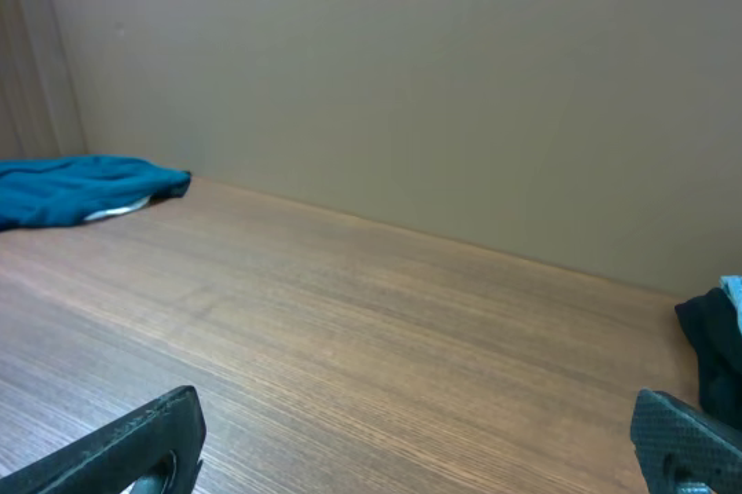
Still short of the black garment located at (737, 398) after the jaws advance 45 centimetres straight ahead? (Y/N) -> N
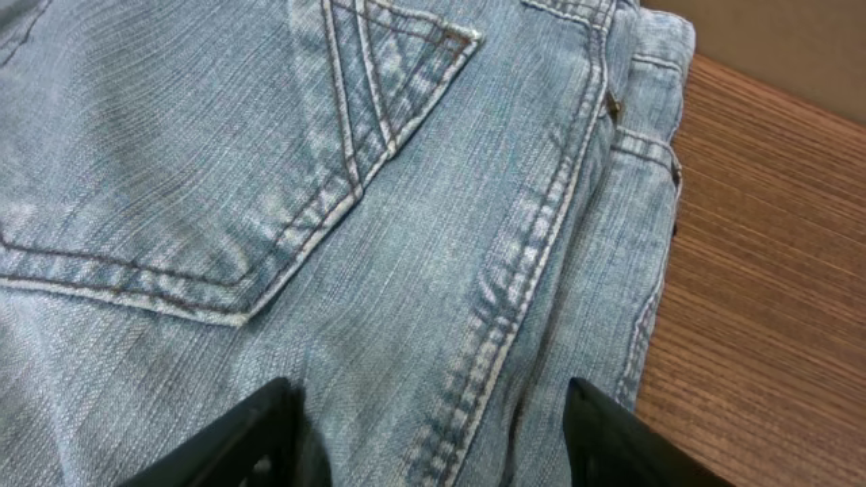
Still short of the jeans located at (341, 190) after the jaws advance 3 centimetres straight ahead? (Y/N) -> Y
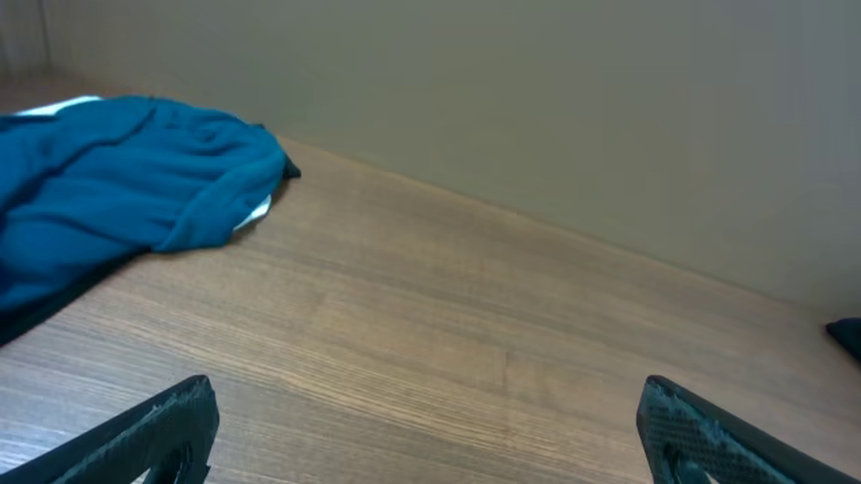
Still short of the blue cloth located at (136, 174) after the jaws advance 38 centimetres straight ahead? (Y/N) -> N
